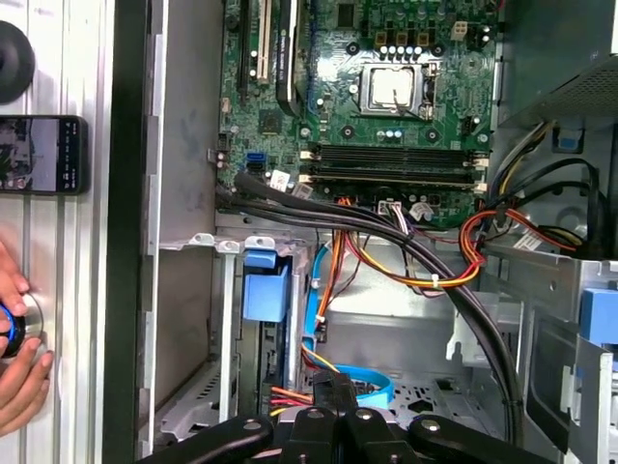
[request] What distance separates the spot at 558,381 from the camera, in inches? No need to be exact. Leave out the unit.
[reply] 9
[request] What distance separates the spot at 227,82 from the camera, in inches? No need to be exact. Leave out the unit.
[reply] 14
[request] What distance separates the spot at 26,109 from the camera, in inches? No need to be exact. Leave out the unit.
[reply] 16
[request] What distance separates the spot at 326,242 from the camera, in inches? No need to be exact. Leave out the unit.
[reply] 12
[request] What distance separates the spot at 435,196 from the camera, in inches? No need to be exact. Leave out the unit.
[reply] 13
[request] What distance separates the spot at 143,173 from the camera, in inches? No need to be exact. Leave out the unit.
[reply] 8
